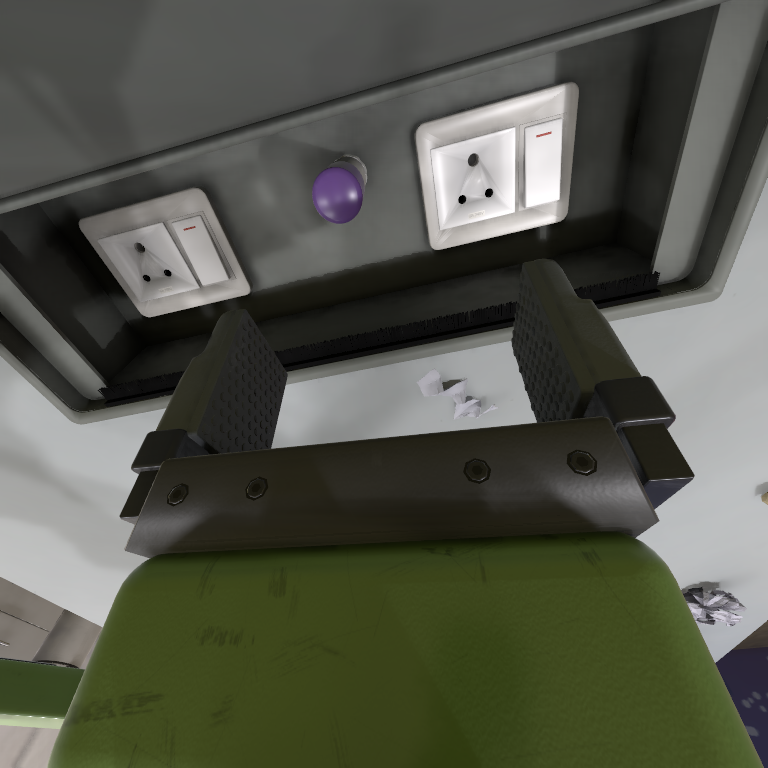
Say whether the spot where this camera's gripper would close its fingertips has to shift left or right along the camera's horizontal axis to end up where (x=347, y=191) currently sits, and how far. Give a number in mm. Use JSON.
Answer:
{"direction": "left", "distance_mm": 18}

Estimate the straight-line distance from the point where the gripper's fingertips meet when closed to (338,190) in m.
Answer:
0.083

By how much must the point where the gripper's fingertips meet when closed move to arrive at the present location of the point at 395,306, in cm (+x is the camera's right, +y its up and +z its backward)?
(0.8, 4.0, -14.3)

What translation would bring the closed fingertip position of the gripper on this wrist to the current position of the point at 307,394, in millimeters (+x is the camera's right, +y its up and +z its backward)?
(-55, -29, -113)

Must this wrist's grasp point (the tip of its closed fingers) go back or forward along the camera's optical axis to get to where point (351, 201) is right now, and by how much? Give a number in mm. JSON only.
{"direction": "forward", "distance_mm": 38}

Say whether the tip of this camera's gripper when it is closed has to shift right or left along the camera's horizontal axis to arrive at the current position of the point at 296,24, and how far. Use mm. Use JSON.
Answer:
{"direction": "left", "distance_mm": 23}

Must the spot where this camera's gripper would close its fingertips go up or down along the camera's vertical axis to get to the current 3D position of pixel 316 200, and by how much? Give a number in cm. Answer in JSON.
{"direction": "up", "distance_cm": 6.9}

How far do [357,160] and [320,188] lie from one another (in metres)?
0.078

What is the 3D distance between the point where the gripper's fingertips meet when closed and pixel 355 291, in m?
0.178

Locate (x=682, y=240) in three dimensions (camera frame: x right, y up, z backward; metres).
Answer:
(0.171, 0.082, -0.195)

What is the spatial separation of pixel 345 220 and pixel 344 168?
2.2 centimetres

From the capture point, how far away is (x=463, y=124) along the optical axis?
0.220 m

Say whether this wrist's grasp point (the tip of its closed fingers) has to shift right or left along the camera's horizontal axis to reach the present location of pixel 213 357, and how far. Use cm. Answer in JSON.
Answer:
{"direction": "left", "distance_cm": 5.4}

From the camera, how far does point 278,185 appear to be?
0.810 feet

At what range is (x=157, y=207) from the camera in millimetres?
247

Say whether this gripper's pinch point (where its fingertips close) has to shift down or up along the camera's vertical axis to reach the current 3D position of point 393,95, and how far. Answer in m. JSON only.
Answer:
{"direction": "up", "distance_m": 0.098}

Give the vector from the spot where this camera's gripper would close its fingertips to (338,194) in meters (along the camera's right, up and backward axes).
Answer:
(-0.023, 0.071, -0.036)

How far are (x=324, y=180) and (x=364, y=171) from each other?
2.90 inches

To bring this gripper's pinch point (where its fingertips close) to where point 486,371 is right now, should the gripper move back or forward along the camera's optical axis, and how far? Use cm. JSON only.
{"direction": "forward", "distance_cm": 10.3}

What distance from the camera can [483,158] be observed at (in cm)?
23.0
